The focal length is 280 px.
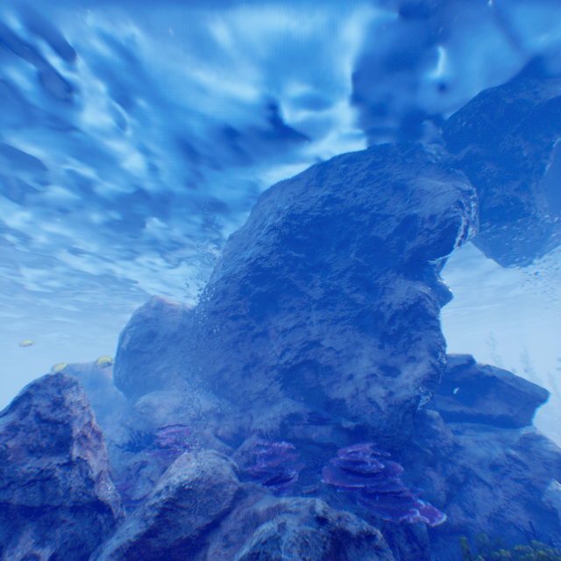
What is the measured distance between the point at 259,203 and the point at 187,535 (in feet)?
33.0

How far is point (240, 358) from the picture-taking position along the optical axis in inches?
388

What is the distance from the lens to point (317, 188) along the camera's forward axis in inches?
416

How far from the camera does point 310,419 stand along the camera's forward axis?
7695 millimetres

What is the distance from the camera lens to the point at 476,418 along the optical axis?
887 centimetres

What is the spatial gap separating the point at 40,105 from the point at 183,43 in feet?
15.9

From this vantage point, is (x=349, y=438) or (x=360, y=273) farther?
(x=360, y=273)

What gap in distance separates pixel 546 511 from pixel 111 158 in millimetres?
15948

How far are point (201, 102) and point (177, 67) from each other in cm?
106

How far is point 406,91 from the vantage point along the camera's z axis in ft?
28.0

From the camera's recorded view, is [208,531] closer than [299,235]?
Yes

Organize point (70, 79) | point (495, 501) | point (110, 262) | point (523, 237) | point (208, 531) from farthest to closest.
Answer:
point (110, 262), point (523, 237), point (70, 79), point (495, 501), point (208, 531)

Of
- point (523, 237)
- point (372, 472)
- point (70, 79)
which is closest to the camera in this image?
point (372, 472)

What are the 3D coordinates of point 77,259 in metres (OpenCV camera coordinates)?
(-12.33, -1.31, 17.05)

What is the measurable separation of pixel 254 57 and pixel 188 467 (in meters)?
9.85

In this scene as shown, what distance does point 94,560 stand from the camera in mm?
4367

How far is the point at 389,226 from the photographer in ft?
32.2

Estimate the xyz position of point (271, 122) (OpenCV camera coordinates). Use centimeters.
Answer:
(-30, -521, 923)

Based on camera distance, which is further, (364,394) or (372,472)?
(364,394)

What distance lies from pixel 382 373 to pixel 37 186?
14.6 meters

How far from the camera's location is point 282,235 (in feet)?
33.8

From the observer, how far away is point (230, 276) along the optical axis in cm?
1034

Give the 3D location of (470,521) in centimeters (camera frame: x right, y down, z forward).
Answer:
(428, 544, 632)
